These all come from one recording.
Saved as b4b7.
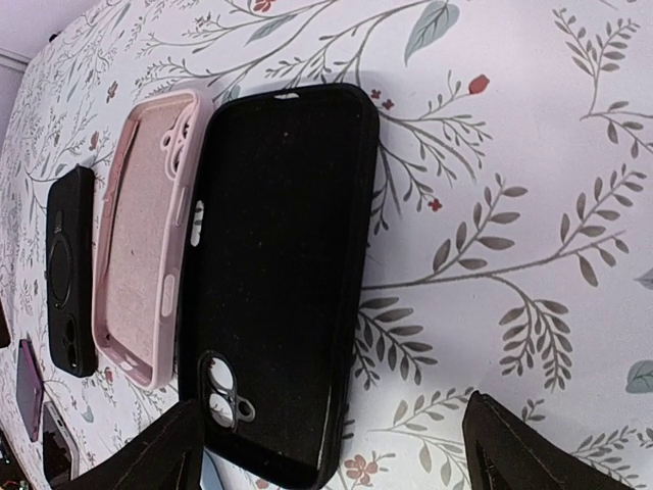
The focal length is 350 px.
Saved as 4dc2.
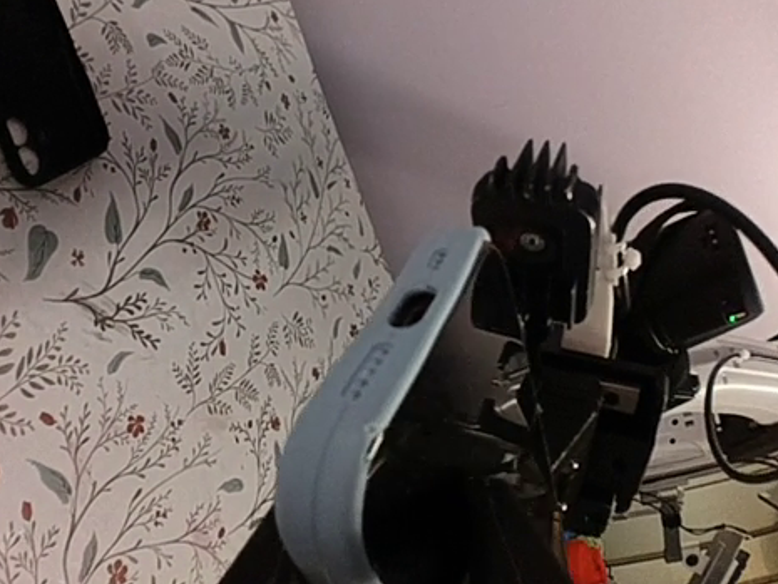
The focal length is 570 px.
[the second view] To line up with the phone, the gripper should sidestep left.
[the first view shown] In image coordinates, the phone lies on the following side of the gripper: left.
